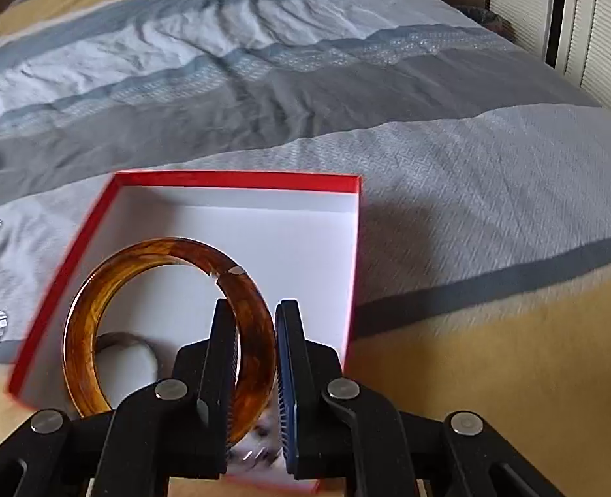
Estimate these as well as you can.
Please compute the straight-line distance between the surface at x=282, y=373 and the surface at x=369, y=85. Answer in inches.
It's about 16.0 in.

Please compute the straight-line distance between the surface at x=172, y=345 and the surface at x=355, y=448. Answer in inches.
It's about 8.4 in.

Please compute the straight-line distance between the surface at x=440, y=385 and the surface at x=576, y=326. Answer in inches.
It's about 4.1 in.

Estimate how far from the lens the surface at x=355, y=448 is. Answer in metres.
Roughly 0.068 m.

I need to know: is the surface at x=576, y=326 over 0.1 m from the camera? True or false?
True

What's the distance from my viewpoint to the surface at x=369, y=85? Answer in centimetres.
Looks like 42.8 cm.

